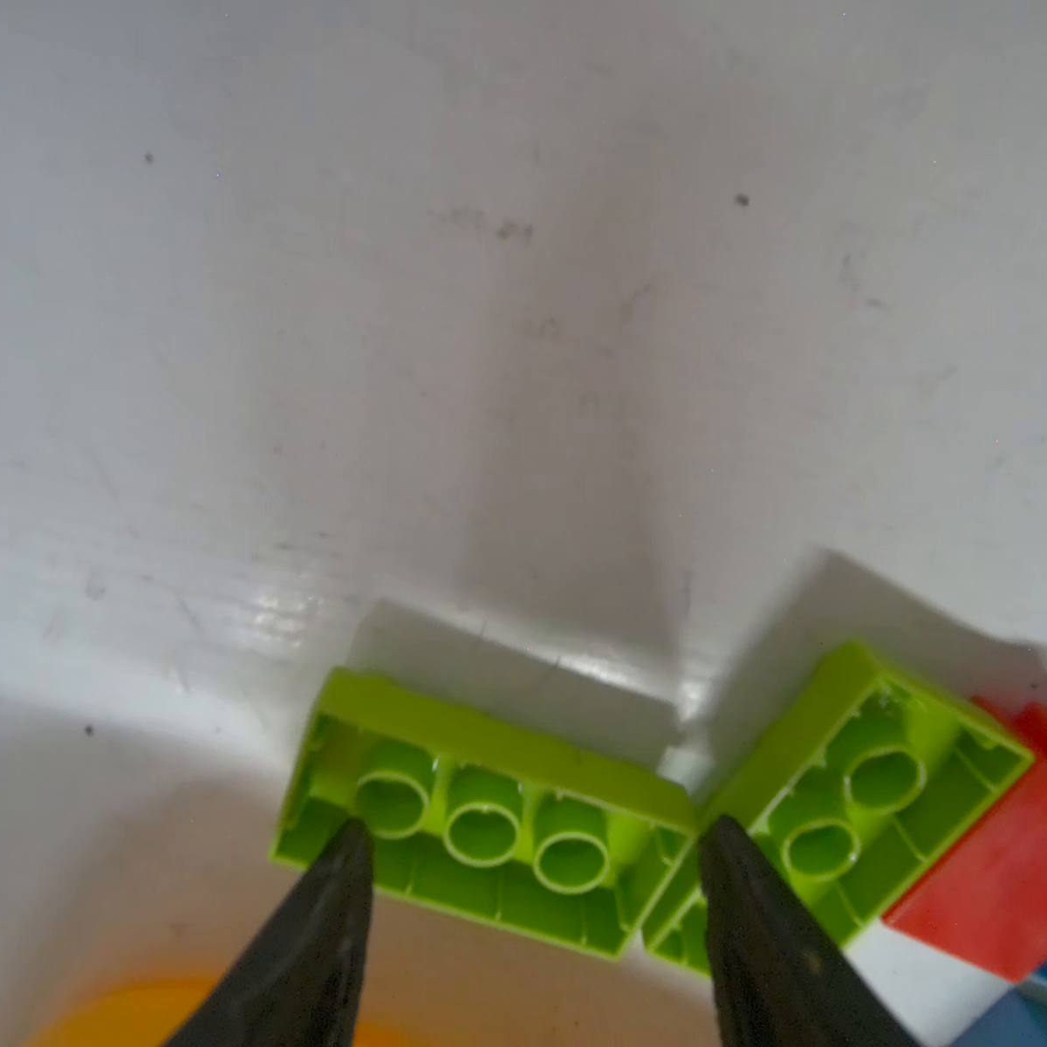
check: width of the green brick at <535, 838> < 0.06 meters? Write 1 for yes and 0 for no.
1
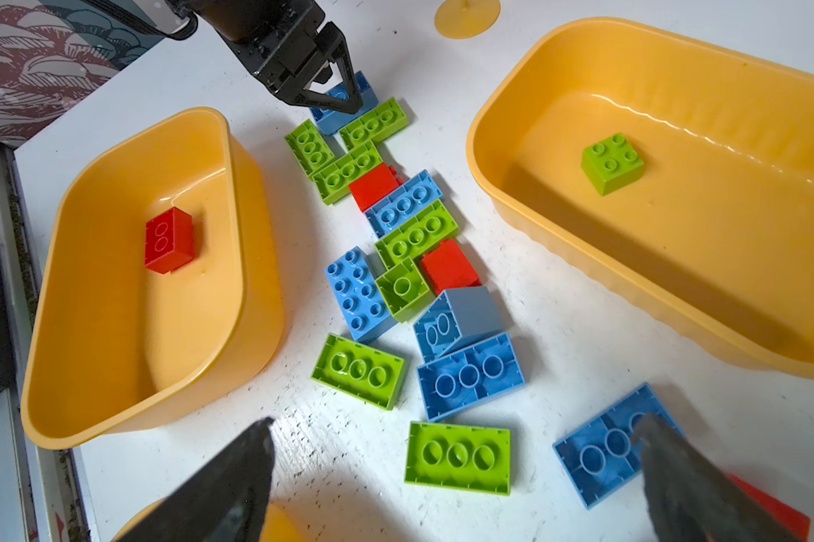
check: width of the blue lego at <348, 273> < 0.06 meters? Write 1 for yes and 0 for no.
1
